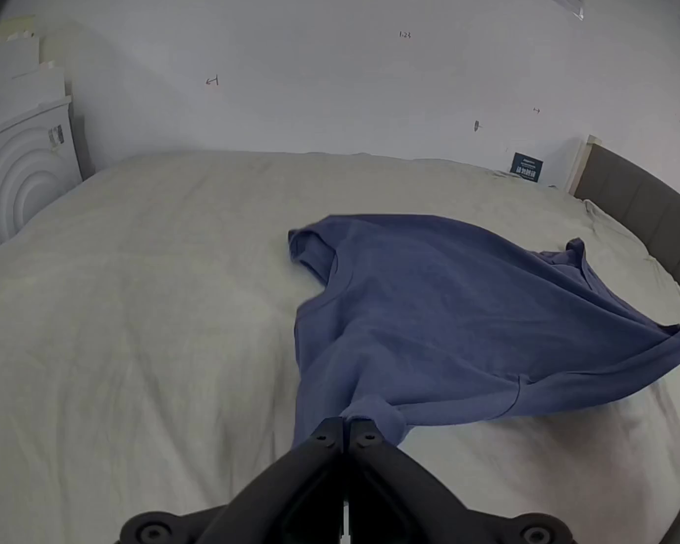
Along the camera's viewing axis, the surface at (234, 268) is 13.6 in out.
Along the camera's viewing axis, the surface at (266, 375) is 9.2 in out.
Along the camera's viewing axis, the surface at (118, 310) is 10.4 in out.
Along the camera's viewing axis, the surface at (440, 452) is 7.4 in out.
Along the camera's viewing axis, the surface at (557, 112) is 33.4 in out.
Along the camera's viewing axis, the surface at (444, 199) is 24.7 in out.
